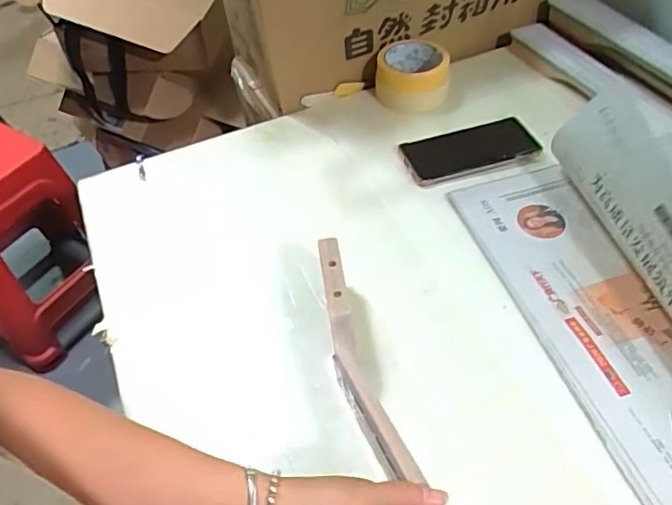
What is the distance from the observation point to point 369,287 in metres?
0.569

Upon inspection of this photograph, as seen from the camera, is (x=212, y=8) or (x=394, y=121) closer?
(x=394, y=121)

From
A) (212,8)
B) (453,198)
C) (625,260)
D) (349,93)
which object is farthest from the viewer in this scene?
(212,8)

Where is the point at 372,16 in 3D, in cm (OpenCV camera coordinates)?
(4.8, -31.3, 73.4)

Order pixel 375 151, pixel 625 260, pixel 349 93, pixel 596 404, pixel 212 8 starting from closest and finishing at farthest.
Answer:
pixel 596 404
pixel 625 260
pixel 375 151
pixel 349 93
pixel 212 8

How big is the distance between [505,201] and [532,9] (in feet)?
1.222

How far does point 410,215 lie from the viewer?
615 millimetres

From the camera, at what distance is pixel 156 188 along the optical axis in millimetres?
727

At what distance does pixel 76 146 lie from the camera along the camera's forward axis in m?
2.171

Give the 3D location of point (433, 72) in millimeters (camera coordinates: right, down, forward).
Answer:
(126, -233, 717)

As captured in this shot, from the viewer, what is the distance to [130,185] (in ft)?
2.364

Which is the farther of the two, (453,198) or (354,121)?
(354,121)

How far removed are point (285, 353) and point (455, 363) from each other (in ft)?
0.530

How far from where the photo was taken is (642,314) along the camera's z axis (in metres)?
0.521

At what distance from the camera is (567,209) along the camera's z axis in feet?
1.987

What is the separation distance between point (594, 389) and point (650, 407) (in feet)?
0.147

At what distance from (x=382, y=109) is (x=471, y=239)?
10.53 inches

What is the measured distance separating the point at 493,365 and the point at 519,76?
0.428 m

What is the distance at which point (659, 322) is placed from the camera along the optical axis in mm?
514

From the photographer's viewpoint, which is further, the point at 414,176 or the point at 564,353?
the point at 414,176

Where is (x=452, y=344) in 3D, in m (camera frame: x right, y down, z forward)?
(0.111, 0.088, 0.530)

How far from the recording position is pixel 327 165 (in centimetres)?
69.0

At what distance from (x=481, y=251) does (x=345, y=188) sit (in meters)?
0.176
